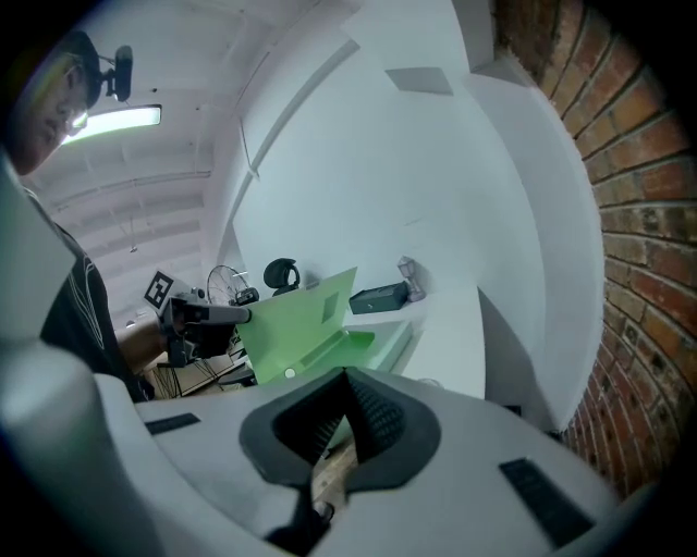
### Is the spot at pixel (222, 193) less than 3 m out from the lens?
Yes

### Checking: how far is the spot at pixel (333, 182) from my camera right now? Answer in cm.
77.2 cm

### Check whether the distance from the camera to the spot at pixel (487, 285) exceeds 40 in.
No

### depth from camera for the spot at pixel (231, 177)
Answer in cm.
144.1 cm

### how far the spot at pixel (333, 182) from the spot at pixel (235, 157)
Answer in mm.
1477 mm

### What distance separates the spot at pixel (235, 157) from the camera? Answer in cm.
128.2 cm

